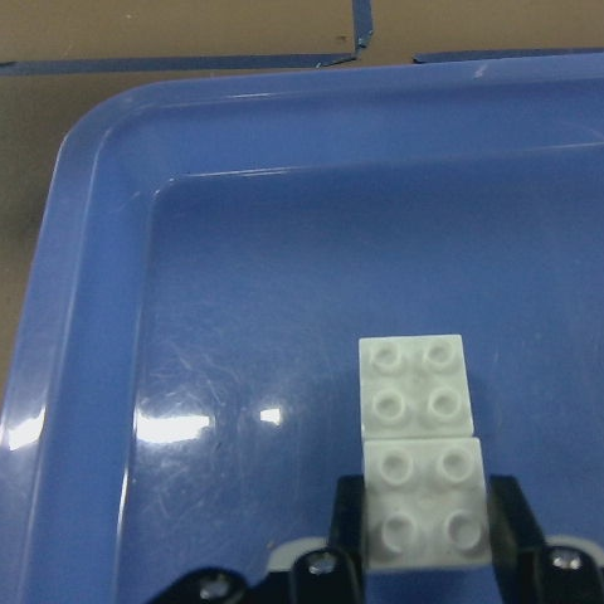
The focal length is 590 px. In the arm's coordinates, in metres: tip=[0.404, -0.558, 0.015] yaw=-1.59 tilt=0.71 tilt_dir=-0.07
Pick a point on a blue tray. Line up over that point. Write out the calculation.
Blue tray: pixel (92, 251)
Going straight down, the gripper lands at: (426, 512)
Error right in the image ~ -0.108 m
Error up in the image ~ 0.083 m
Image right, in the arm's axes = (cos(yaw), sin(yaw)) = (cos(-1.59), sin(-1.59)) = (-0.019, -1.000)
Image up, in the arm's axes = (-sin(yaw), cos(yaw)) = (1.000, -0.019)
Move = error right * image right + error up * image up = -0.108 * (-0.019, -1.000) + 0.083 * (1.000, -0.019) = (0.085, 0.106) m
New position = tip + move = (0.404, -0.558) + (0.085, 0.106) = (0.489, -0.452) m
Length of the move = sqrt(0.085**2 + 0.106**2) = 0.136 m
Lined up before the move (within 0.02 m)? 0.136 >= 0.02, so no
